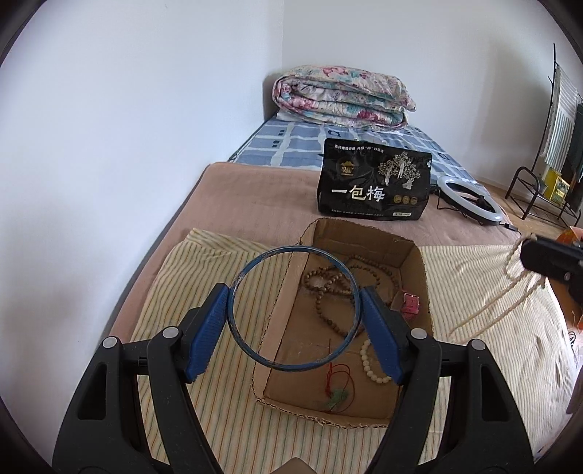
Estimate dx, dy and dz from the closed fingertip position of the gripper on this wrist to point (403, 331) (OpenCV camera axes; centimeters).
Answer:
(4.4, 0.5, -5.6)

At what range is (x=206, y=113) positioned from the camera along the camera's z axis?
0.487m

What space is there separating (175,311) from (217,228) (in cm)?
17.7

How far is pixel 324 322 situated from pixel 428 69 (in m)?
1.777

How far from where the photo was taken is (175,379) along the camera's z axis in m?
0.049

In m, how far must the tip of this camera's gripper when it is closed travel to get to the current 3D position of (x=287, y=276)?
0.123

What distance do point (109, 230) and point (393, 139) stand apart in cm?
115.8

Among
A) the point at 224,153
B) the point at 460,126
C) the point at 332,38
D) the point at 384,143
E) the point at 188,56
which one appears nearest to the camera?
the point at 188,56

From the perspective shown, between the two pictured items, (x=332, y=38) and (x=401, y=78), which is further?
(x=401, y=78)

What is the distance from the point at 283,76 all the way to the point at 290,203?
0.789m

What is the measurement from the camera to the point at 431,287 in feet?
1.015

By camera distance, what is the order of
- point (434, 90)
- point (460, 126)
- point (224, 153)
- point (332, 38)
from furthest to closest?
1. point (460, 126)
2. point (434, 90)
3. point (332, 38)
4. point (224, 153)

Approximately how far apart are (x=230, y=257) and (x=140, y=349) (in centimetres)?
27.9

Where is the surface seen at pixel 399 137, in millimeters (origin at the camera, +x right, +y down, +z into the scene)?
(570, -490, 1027)

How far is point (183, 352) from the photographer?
0.064m

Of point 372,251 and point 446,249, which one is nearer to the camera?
point 372,251

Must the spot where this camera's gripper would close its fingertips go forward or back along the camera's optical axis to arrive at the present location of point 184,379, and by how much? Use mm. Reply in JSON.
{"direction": "back", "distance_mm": 74}

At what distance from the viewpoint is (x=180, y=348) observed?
6.5 centimetres

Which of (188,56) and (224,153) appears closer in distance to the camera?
(188,56)

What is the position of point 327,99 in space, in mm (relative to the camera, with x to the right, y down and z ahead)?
(176, -648, 975)

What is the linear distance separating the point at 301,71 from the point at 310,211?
0.841 meters

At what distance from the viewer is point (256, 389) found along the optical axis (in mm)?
159

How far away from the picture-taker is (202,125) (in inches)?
18.88

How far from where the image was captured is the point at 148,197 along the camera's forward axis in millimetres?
339

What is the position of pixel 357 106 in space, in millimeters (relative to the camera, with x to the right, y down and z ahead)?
(335, -629, 991)

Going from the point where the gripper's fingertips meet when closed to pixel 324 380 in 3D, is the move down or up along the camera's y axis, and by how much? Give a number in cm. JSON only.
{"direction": "down", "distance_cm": 13.2}

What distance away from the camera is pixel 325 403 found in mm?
185
